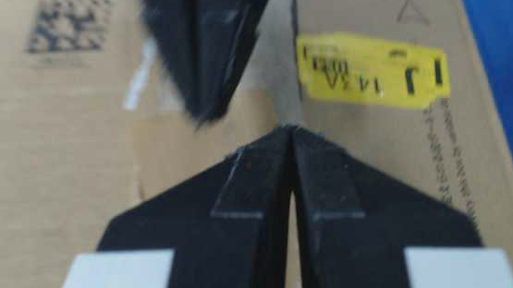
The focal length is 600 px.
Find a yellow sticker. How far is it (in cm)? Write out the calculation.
Location: (344, 66)
Endpoints: (297, 63), (448, 77)
Span in the image = √((448 − 297)² + (77 − 63)²) = 152 px
Real span ≈ 6.3 cm
Distance = focal length × real span ÷ span in the image = 600 × 6.3 ÷ 152 = 24.9 cm
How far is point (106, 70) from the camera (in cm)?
23.1
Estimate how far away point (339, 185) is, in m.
0.115
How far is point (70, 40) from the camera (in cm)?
24.2
